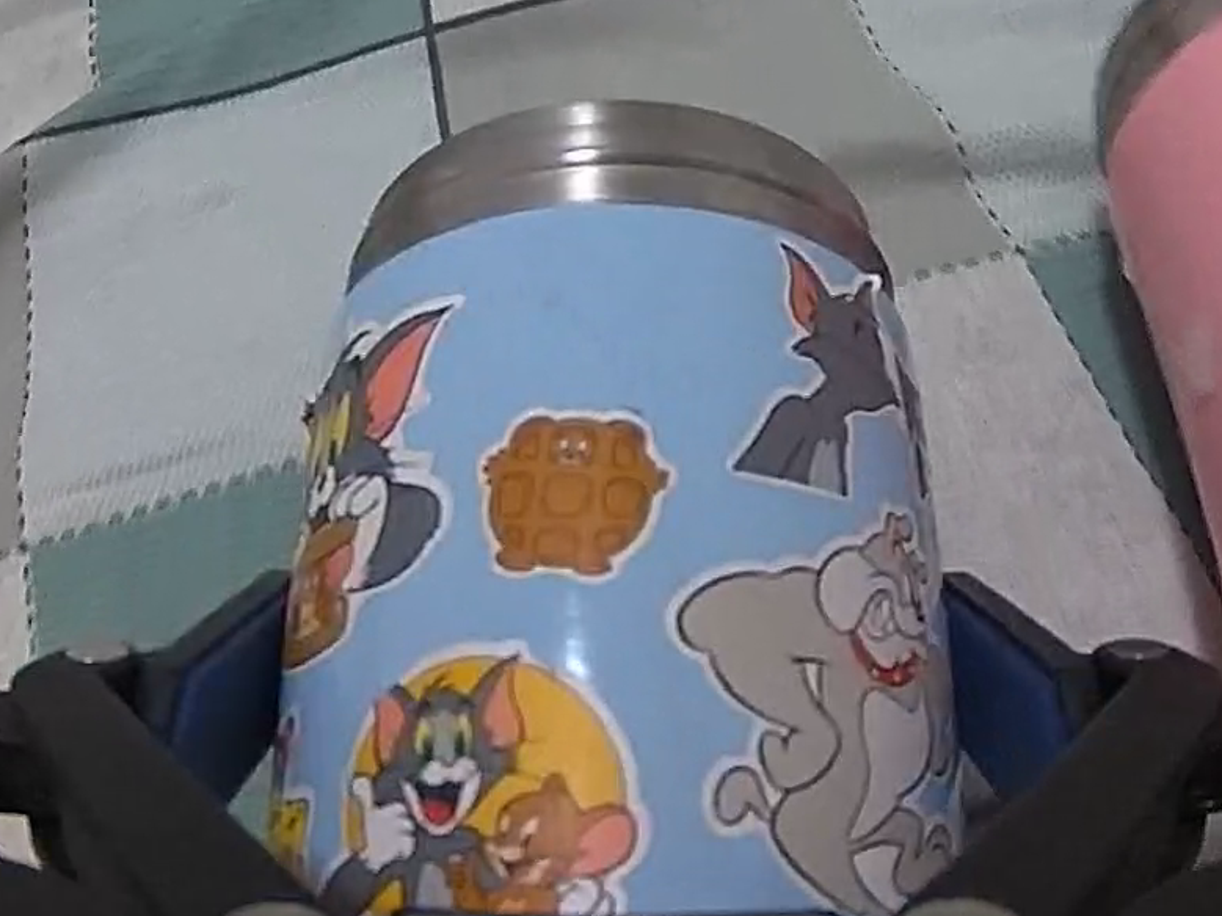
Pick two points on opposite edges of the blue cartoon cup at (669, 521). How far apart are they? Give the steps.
Real size ≈ 6.9 cm
Endpoints: (306, 506), (935, 532)
Apparent size = √((935 - 306)² + (532 - 506)²) = 630 px
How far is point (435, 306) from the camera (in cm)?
12.5
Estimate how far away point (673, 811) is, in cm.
9.4
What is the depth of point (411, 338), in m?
0.124
